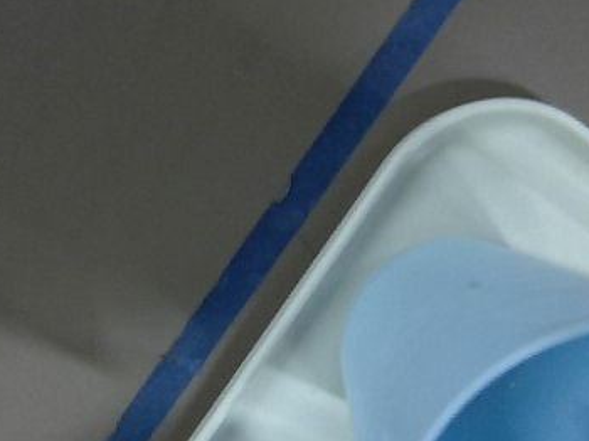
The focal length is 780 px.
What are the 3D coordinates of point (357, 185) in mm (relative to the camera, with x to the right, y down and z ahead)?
(16, -9, 200)

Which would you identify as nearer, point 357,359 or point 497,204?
point 357,359

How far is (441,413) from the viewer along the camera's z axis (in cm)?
12.2

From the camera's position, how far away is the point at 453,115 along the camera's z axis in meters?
0.192

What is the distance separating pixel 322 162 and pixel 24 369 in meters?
0.092

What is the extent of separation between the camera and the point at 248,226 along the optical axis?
19.8cm

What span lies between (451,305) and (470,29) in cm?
7.7

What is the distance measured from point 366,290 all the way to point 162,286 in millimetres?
52

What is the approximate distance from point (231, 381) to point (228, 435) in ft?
0.058

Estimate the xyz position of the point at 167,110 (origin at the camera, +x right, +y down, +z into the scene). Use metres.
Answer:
(-0.031, -0.027, 0.187)

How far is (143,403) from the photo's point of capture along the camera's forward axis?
20.4cm

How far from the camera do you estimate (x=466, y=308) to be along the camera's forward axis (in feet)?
0.489

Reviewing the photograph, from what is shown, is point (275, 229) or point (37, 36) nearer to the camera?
point (37, 36)

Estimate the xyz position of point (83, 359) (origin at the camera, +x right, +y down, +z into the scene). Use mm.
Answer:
(-54, 35, 199)

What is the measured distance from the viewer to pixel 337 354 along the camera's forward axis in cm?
20.7

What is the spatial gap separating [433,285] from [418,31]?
0.211 feet

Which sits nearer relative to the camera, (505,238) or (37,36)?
(37,36)

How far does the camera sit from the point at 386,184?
0.196m

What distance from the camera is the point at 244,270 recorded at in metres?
0.200

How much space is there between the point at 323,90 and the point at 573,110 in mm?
67

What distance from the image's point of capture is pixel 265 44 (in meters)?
0.187
